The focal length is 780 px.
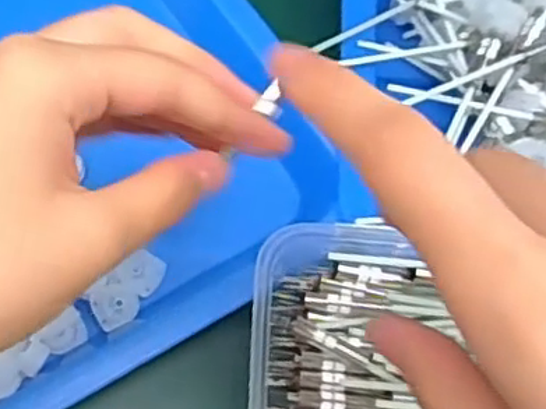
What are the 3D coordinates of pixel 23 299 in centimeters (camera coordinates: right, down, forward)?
(-6.0, 2.3, 17.9)

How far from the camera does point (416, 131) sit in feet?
0.555

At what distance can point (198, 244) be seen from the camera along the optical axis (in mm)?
319

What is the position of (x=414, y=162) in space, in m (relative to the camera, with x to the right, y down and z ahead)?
(0.025, -0.008, 0.166)

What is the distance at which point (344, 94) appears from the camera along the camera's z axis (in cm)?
17.7

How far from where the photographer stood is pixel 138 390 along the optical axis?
304 millimetres

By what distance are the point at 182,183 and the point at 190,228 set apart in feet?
0.351

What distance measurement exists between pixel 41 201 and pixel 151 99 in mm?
42

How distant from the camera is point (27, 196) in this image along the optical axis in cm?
17.8

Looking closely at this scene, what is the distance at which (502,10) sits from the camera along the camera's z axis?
1.102 feet

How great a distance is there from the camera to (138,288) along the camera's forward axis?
312 mm

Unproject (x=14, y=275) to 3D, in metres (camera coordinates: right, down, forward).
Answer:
(-0.062, 0.017, 0.177)

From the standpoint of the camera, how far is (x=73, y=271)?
18.8cm

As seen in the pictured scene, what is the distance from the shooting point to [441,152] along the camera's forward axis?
0.166m
